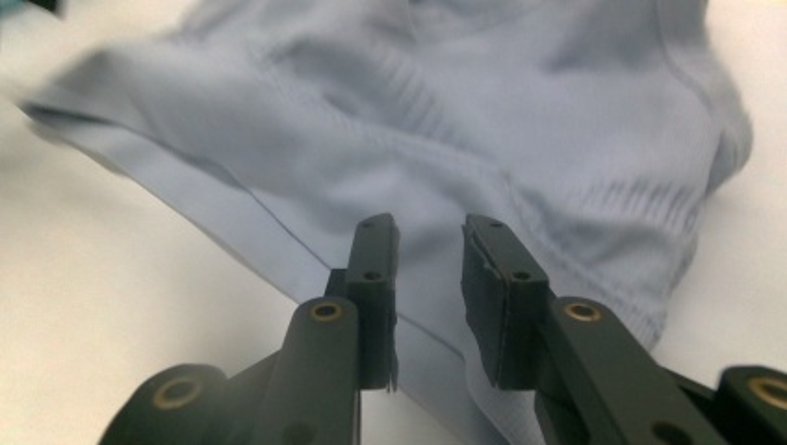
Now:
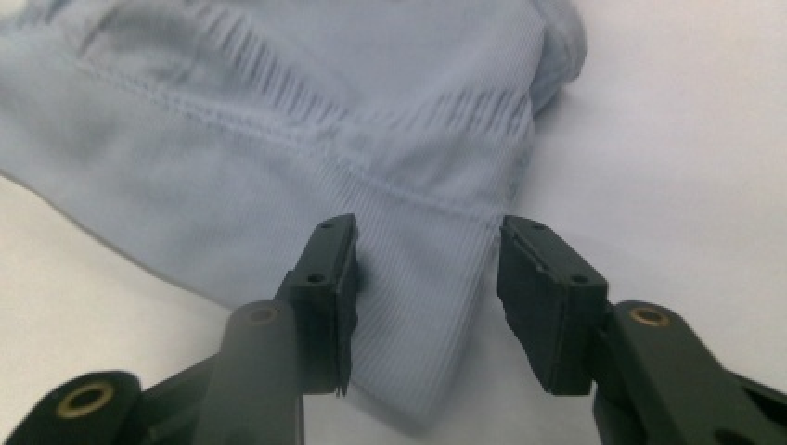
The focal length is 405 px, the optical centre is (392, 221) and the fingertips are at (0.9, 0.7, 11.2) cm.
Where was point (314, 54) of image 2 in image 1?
[477, 118]
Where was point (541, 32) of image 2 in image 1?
[717, 136]
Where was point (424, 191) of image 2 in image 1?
[587, 264]
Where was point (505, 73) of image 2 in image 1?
[684, 170]
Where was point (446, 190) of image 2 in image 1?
[610, 270]
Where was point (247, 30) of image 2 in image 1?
[418, 83]
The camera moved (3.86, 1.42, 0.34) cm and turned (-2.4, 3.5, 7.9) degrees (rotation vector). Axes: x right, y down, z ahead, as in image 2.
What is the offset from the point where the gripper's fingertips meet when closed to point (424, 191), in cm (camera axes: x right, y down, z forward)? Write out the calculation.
Match in image 1: (587, 264)
Lens distortion: small
Corrected for the turn = (587, 264) rotated by (2.4, -3.5, -7.9) degrees = (560, 221)
Parallax in x = 560 - 424 = 136 px
Pixels from centre = 560 - 392 = 168 px
Depth = (focal length × move right - pixels from centre × move ahead) / parallax = (405 × 3.86 - 168 × 0.34) / 136 = (1563.3 - 57.12) / 136 = 1506.18 / 136 = 11.1 cm
Right of the camera = (x - centre x) × depth / focal length = (424 - 392) × 11.1 / 405 = 0.9 cm
Down from the camera = (y - centre y) × depth / focal length = (191 - 221) × 11.1 / 405 = -0.8 cm
Offset = (right, down, depth) - fingertips = (0.9, -0.8, 11.1) - (0.9, 0.7, 11.2) = (0.0, -1.5, -0.1) cm
Between the fingers? maybe
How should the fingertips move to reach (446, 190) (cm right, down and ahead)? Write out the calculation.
Match in image 1: (610, 270)
Lens distortion: small
Corrected for the turn = (610, 270) rotated by (2.4, -3.5, -7.9) degrees = (582, 224)
Parallax in x = 582 - 446 = 136 px
Pixels from centre = 582 - 392 = 190 px
Depth = (focal length × move right - pixels from centre × move ahead) / parallax = (405 × 3.86 - 190 × 0.34) / 136 = (1563.3 - 64.6) / 136 = 1498.7 / 136 = 11.0 cm
Right of the camera = (x - centre x) × depth / focal length = (446 - 392) × 11.0 / 405 = 1.5 cm
Down from the camera = (y - centre y) × depth / focal length = (190 - 221) × 11.0 / 405 = -0.8 cm
Offset = (right, down, depth) - fingertips = (1.5, -0.8, 11.0) - (0.9, 0.7, 11.2) = (0.6, -1.5, -0.2) cm
Between the fingers? maybe
